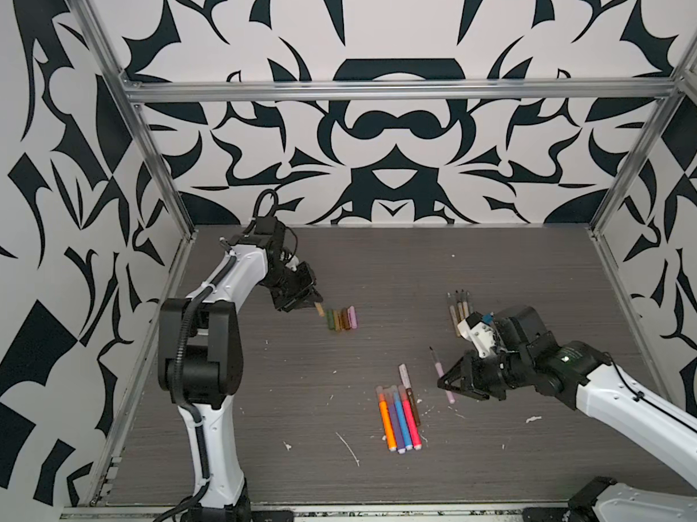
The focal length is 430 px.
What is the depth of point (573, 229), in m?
1.25
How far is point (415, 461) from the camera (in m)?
0.83
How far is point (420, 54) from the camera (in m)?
0.91
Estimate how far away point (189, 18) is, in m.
0.85
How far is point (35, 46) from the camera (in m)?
0.73
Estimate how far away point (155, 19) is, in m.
0.85
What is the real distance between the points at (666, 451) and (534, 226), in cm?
87.0
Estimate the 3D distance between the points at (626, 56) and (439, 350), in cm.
74.5
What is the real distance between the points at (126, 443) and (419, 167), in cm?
91.4
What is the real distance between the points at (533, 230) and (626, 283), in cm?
28.2
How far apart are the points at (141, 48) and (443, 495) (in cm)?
106.8
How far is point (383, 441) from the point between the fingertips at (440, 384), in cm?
18.2
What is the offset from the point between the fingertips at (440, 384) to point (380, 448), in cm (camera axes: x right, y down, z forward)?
-10.8, 14.2, 6.4
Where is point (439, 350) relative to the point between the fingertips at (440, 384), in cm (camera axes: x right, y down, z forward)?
2.7, -2.5, 19.6
